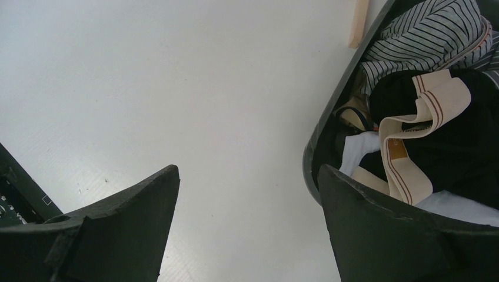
the grey-and-white striped cloth at [437, 37] lateral offset from the fingertips:
right: 20.7 centimeters
the grey-and-white striped cloth at [437, 37] approach-axis distance ahead of gripper:
18.1 centimeters
